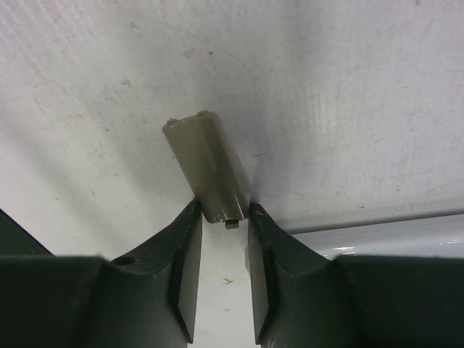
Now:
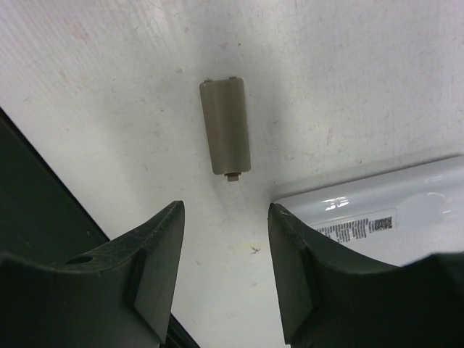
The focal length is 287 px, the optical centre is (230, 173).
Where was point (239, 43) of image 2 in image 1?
[210, 52]
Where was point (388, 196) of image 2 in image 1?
[391, 253]
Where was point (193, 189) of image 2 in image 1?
[153, 219]
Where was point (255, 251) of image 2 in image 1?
[228, 282]
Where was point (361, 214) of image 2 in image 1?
hidden
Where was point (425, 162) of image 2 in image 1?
[443, 213]
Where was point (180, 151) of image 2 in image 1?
[135, 178]
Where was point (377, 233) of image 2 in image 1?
hidden
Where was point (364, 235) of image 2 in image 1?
hidden
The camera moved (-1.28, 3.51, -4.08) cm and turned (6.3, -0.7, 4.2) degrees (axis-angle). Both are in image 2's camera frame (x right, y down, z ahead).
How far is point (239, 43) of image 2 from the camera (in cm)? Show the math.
Same point in image 1: (210, 52)
Lens distortion: small
With the camera's turn undone = (210, 52) rotated by (-6.3, 0.7, -4.2) degrees = (207, 89)
Parallax in y = 89 - 43 = 46 px
Pixels from centre = 89 - 173 = -84 px
Depth = (focal length * move down - pixels from centre * move ahead) / parallax = (287 * 3.51 - (-84) * (-4.08)) / 46 = (1007.37 - 342.72) / 46 = 664.65 / 46 = 14.4 cm
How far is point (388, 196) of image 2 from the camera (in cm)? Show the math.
Same point in image 1: (391, 253)
Lens distortion: small
With the camera's turn undone = (391, 253) rotated by (-6.3, 0.7, -4.2) degrees = (408, 276)
Parallax in y = 276 - 196 = 80 px
Pixels from centre = 276 - 173 = 103 px
Depth = (focal length * move down - pixels from centre * move ahead) / parallax = (287 * 3.51 - 103 * (-4.08)) / 80 = (1007.37 - (-420.24)) / 80 = 1427.61 / 80 = 17.8 cm
